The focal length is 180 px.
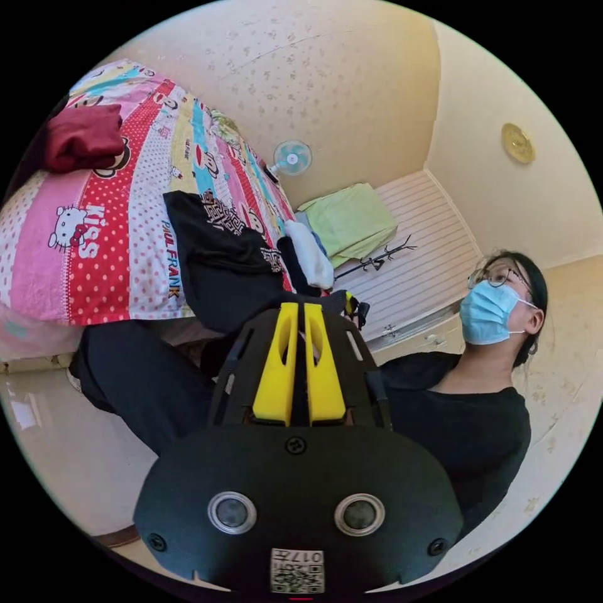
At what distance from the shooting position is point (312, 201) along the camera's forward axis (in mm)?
2358

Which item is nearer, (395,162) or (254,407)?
(254,407)

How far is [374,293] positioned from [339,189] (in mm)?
1725

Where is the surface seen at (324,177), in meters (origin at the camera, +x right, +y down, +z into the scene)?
(0.262, -1.761, 2.040)

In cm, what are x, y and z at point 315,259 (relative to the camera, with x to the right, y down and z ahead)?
(5.1, -23.1, 86.2)

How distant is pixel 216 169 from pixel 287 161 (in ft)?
3.615

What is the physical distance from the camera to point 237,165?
0.823m

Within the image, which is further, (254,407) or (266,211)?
(266,211)

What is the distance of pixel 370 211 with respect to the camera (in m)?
2.318

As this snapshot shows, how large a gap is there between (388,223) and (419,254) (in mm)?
711

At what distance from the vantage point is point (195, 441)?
42mm

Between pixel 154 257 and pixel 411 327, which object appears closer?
pixel 154 257

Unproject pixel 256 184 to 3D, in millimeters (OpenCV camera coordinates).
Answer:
(-320, -798, 974)

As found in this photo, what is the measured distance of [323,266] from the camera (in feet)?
2.975

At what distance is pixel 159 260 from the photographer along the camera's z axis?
252 millimetres

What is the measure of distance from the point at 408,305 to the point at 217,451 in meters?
2.919

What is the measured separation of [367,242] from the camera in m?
2.371

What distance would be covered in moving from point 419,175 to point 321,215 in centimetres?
216.9

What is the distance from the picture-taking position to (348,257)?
246.5cm

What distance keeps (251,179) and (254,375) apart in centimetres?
121.4

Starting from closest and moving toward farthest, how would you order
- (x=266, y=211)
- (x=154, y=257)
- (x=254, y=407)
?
(x=254, y=407) < (x=154, y=257) < (x=266, y=211)

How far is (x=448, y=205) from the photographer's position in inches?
85.03

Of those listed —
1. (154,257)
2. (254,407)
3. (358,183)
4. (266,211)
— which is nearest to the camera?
(254,407)
